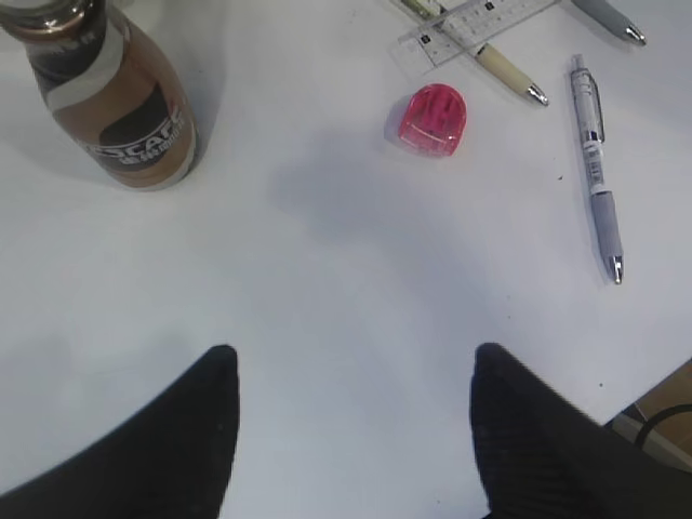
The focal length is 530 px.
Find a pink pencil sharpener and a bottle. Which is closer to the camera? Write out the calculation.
Pink pencil sharpener: pixel (434, 123), depth ~ 31.9 cm
Bottle: pixel (109, 85), depth ~ 21.5 cm
Depths: 21.5 < 31.9
Closer: bottle
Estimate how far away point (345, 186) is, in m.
0.322
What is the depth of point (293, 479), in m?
0.285
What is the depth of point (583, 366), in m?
0.310
